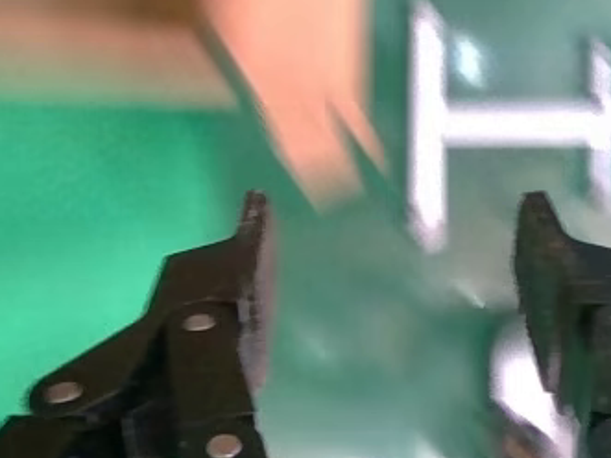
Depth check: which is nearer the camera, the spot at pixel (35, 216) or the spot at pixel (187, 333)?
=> the spot at pixel (187, 333)
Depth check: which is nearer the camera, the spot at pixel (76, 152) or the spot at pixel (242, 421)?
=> the spot at pixel (242, 421)
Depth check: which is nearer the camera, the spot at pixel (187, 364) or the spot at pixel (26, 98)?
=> the spot at pixel (187, 364)
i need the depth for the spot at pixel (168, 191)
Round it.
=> ~11 inches
